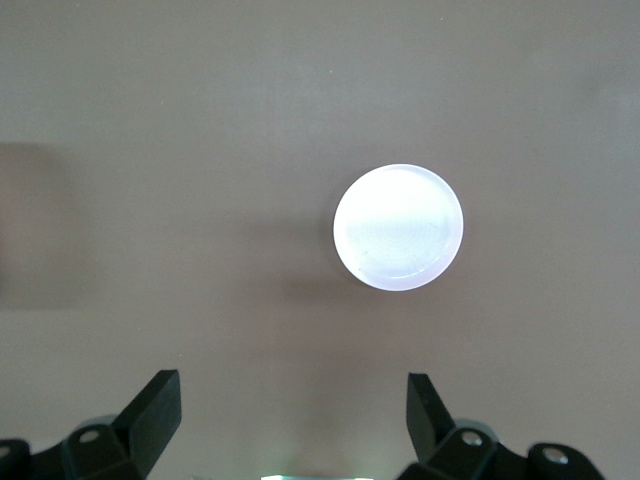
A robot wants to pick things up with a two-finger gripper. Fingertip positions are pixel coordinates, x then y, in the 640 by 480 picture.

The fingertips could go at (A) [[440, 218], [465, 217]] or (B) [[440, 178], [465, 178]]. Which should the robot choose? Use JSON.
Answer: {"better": "A", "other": "finger_hits_object"}

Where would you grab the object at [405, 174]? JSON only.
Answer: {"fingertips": [[436, 239], [464, 236]]}

